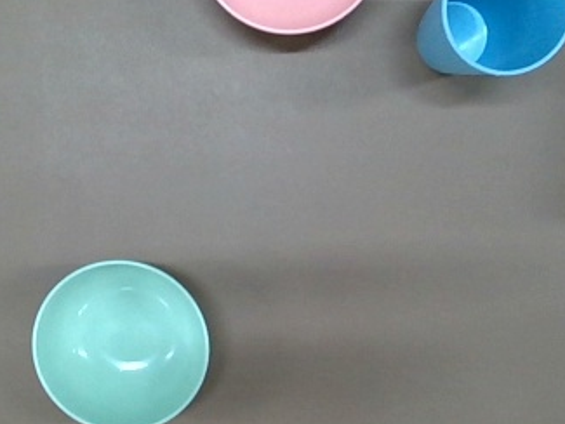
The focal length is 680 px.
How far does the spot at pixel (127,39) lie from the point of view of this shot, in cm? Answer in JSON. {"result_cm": 53.0}
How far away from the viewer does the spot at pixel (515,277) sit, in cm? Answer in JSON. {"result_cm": 57.3}
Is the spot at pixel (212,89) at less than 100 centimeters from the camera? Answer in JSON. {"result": true}
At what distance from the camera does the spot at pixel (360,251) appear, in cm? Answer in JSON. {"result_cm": 56.0}
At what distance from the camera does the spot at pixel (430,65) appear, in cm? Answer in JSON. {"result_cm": 54.8}
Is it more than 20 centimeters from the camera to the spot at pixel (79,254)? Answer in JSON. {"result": true}
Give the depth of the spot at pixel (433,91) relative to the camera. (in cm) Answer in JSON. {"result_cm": 55.6}
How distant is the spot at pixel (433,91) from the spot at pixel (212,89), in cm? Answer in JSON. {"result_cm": 17.5}
